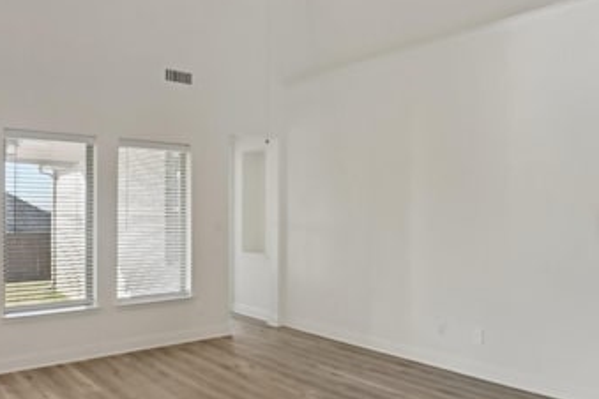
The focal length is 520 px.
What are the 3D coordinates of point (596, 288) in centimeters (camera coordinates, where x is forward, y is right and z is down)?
(399, 227, 69)

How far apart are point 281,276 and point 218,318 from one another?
3.44 ft

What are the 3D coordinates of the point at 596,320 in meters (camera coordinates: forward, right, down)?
(3.98, 2.27, 0.93)

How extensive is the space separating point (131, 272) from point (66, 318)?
0.81m

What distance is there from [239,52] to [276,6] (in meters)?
0.93

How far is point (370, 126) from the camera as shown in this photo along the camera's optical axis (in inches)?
229

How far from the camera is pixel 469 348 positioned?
189 inches

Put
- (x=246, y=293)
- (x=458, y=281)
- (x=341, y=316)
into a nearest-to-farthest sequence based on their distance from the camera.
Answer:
(x=458, y=281) → (x=341, y=316) → (x=246, y=293)

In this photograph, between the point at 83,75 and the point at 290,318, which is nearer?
the point at 83,75

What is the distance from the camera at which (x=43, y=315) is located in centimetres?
496

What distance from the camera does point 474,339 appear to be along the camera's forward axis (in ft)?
15.6

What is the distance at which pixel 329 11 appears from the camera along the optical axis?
6.91m

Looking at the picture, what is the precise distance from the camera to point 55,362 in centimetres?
498

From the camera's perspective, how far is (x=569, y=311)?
413 cm

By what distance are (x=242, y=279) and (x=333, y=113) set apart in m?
2.89

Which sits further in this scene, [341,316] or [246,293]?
[246,293]

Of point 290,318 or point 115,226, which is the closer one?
point 115,226

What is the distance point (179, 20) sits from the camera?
6023 mm

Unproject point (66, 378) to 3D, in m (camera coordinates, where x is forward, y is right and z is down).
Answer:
(4.55, -2.09, 1.61)

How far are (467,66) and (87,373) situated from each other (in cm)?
454

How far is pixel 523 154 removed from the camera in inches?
176

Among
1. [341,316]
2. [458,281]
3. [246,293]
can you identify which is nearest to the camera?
[458,281]

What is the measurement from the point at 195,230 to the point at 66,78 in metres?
2.14
